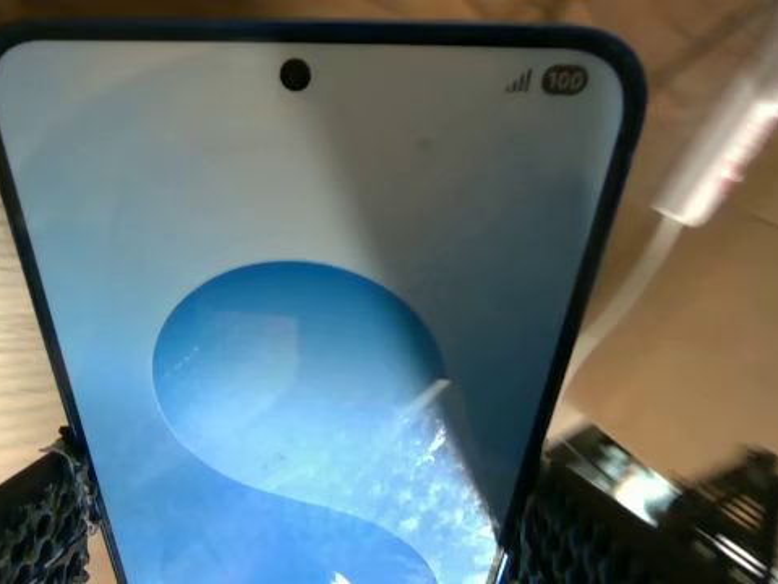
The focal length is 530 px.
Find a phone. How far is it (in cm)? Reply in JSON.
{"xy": [312, 197], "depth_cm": 6.5}
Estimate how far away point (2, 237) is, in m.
0.14
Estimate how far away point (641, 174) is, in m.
0.38
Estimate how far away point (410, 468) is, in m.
0.08
